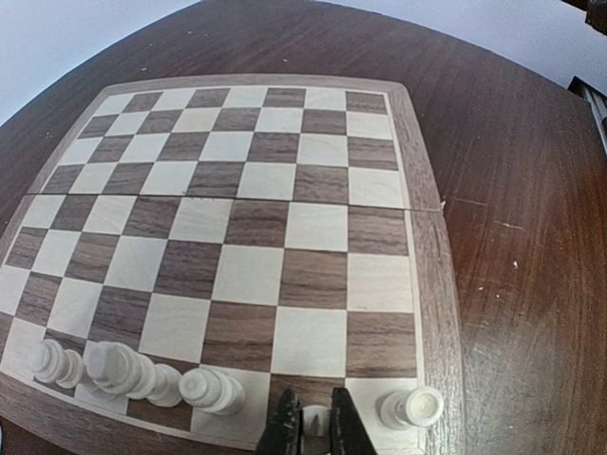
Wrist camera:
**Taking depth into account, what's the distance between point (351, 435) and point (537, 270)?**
The distance is about 7.2 in.

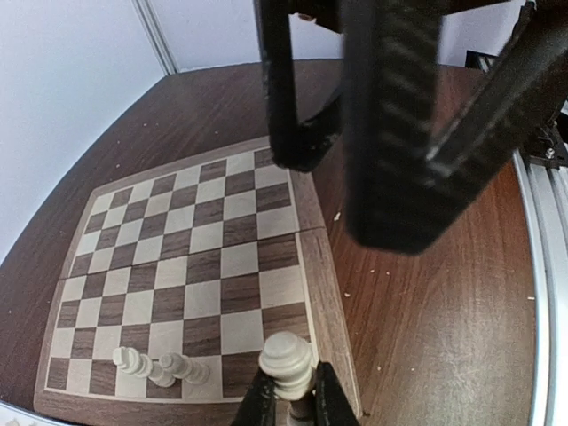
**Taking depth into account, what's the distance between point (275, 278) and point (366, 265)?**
The distance is about 2.9 in.

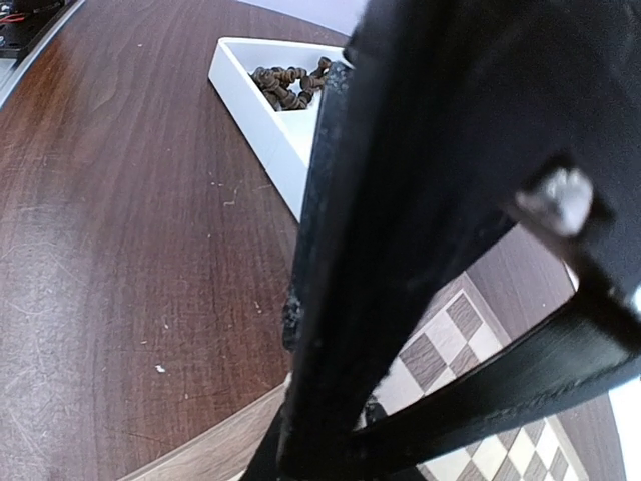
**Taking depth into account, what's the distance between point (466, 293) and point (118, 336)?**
The distance is about 9.7 in.

